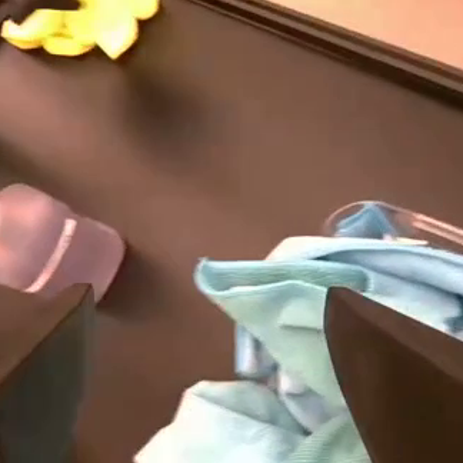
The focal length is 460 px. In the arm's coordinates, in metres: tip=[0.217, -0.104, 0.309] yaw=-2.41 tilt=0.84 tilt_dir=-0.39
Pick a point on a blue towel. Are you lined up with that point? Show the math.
Blue towel: at (436, 285)
Spot straight below the gripper: (354, 376)
Error right in the picture ≈ 0.062 m
Error up in the picture ≈ 0.045 m
Picture right, in the arm's axes = (cos(yaw), sin(yaw)) = (cos(-2.41), sin(-2.41)) = (-0.744, -0.668)
Picture up, in the arm's axes = (-sin(yaw), cos(yaw)) = (0.668, -0.744)
Move = error right * picture right + error up * picture up = 0.062 * (-0.744, -0.668) + 0.045 * (0.668, -0.744) = (-0.016, -0.075) m
Goal = tip + move = (0.217, -0.104) + (-0.016, -0.075) = (0.201, -0.179) m
Distance to move = sqrt((-0.016)^2 + (-0.075)^2) = 0.077 m
Lined up (within 0.02 m)? 0.077 >= 0.02, so no
